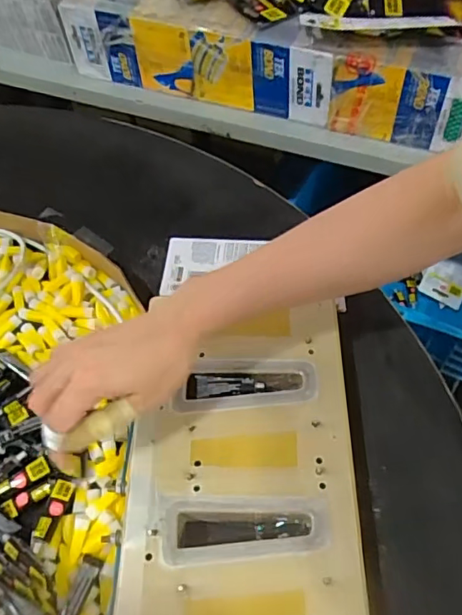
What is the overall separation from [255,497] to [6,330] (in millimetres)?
287

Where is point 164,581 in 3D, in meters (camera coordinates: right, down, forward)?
(-0.044, 0.182, 0.346)

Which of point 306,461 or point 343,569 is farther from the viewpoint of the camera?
point 306,461

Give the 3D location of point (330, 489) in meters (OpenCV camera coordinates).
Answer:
(0.071, 0.130, 0.368)

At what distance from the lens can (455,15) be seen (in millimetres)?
633

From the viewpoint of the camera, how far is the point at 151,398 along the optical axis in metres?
0.347

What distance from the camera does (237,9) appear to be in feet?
2.086

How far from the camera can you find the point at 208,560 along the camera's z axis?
13.77 inches

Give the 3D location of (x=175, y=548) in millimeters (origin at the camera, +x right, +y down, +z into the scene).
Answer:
(-38, 165, 356)

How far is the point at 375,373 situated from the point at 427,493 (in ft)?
0.340

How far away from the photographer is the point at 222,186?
1.954 ft

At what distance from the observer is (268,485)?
37.7cm

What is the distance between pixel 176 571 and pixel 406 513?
0.588 ft

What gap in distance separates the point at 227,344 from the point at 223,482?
0.110m

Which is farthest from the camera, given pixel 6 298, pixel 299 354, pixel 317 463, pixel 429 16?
pixel 429 16

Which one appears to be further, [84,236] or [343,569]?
[84,236]

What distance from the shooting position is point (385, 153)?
61.9 cm

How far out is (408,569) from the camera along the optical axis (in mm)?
374

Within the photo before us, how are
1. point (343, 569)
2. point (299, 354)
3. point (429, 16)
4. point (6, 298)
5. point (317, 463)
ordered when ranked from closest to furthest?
point (343, 569)
point (317, 463)
point (299, 354)
point (6, 298)
point (429, 16)

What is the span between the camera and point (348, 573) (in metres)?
0.338

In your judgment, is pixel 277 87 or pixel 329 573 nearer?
pixel 329 573

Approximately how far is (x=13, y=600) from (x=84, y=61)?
0.628 metres

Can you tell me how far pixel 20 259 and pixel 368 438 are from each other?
1.243ft
